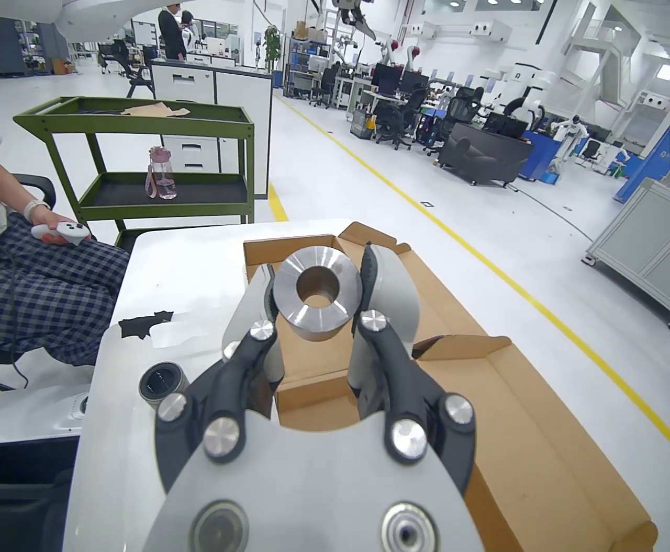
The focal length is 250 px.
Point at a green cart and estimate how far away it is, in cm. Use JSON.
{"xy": [117, 196], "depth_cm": 105.2}
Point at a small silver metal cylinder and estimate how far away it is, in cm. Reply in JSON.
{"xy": [322, 271], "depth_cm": 11.7}
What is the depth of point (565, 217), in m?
3.15
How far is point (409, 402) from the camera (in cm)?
6.5
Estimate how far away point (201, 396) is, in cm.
7.6
